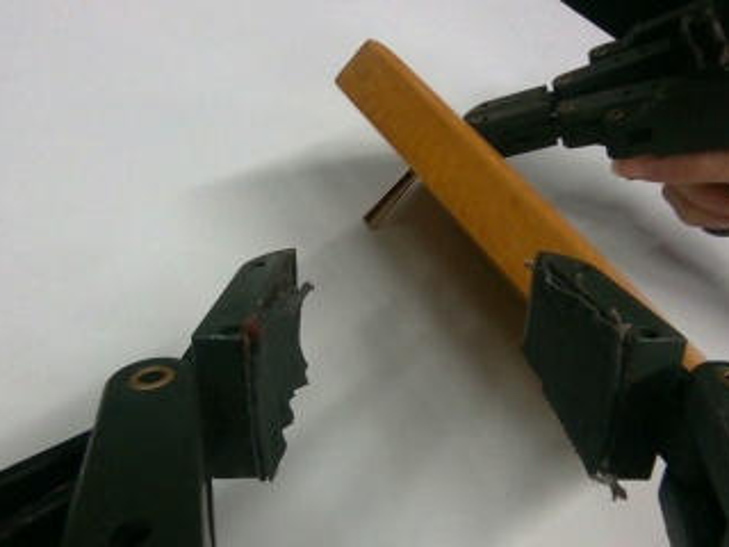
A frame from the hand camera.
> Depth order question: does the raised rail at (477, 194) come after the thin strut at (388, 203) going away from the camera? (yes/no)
no
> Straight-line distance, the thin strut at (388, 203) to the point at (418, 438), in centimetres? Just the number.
10.7
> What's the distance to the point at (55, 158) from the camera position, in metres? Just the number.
0.207
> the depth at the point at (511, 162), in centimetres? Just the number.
29.9
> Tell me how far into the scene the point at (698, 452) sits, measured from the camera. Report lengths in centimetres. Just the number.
6.7
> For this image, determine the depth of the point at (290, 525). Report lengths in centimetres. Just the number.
15.0
